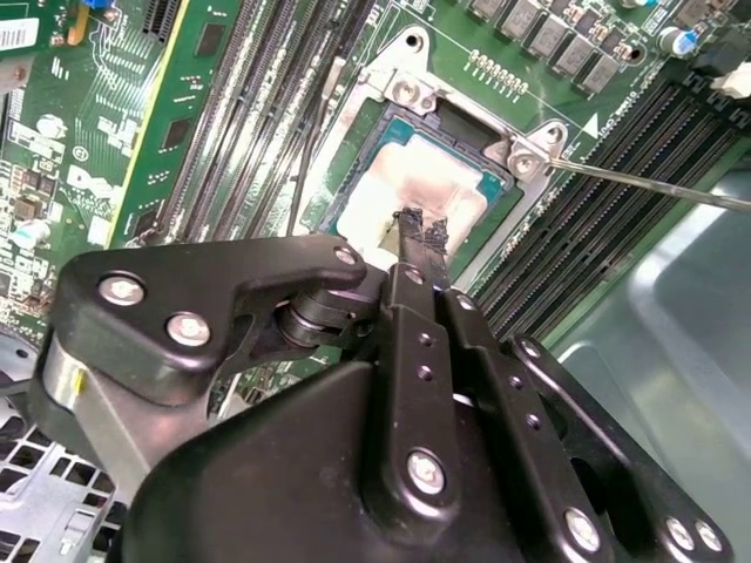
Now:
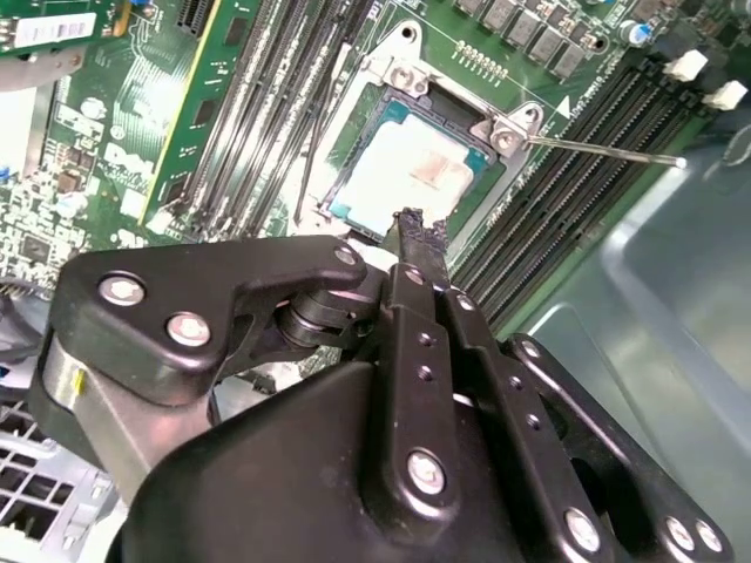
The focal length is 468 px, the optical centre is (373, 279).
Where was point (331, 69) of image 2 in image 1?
[324, 83]
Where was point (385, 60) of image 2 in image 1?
[386, 72]
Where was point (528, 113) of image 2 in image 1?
[550, 132]
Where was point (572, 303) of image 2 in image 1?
[594, 341]
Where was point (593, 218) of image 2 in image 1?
[620, 250]
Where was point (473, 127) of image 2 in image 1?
[487, 148]
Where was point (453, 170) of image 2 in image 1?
[464, 197]
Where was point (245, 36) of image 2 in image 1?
[223, 45]
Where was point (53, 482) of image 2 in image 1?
[15, 539]
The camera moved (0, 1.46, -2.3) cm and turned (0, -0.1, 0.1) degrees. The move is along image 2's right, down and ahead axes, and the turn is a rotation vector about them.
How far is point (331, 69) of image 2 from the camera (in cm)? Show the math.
Same point in image 1: (324, 83)
Lens distortion: small
Corrected for the turn = (324, 83) rotated by (0, 0.1, -0.1) degrees = (324, 83)
Disparity in y = 83 - 69 = 14 px
Pixels from centre = 83 - 279 = -196 px
Depth = (focal length * move down - pixels from centre * move ahead) / disparity = (468 * 1.46 - (-196) * (-2.3)) / 14 = (683.28 - 450.8) / 14 = 232.48 / 14 = 16.6 cm
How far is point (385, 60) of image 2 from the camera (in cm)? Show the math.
Same point in image 1: (386, 72)
Lens distortion: small
Corrected for the turn = (386, 72) rotated by (0, 0.1, -0.1) degrees = (386, 72)
Disparity in y = 72 - 60 = 12 px
Pixels from centre = 72 - 279 = -207 px
Depth = (focal length * move down - pixels from centre * move ahead) / disparity = (468 * 1.46 - (-207) * (-2.3)) / 12 = (683.28 - 476.1) / 12 = 207.18 / 12 = 17.3 cm
